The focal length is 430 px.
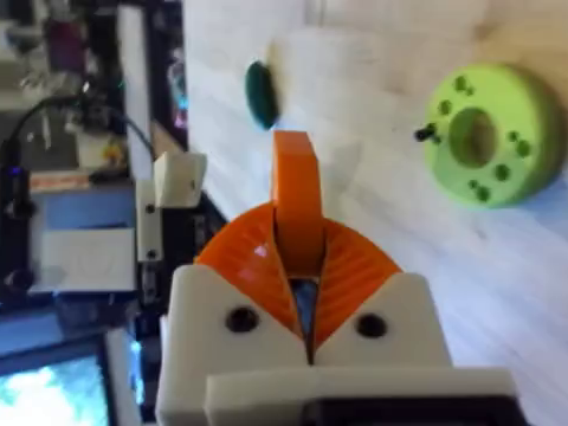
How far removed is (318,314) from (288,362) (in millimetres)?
28

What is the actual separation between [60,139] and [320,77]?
719.8 cm

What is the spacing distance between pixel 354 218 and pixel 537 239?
19.0cm

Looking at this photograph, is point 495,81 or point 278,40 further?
point 278,40

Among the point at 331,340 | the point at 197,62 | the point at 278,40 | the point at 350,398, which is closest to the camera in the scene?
the point at 350,398

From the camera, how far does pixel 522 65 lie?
0.794 feet

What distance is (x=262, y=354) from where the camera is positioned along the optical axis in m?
0.127

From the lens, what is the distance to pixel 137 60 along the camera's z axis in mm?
2348

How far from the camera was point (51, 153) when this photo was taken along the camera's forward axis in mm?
6540

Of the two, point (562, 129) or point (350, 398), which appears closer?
point (350, 398)

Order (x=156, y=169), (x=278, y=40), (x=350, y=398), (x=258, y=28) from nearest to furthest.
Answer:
(x=350, y=398)
(x=156, y=169)
(x=278, y=40)
(x=258, y=28)

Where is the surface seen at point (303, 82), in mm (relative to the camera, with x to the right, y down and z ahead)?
(22, -146, 479)

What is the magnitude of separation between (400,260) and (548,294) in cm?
13.1

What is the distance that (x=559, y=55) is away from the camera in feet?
0.730

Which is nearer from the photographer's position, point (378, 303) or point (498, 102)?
point (378, 303)

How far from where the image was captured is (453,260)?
30.9cm

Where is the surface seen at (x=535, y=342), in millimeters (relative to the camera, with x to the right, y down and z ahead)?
(152, 78, 256)

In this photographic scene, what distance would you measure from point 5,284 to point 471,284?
1.239ft

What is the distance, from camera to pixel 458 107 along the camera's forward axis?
0.262 meters

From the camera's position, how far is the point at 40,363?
3.236 m

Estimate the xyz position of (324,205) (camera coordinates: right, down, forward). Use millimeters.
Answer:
(45, -8, 469)

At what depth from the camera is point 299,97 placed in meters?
0.490

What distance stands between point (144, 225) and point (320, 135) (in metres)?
0.201
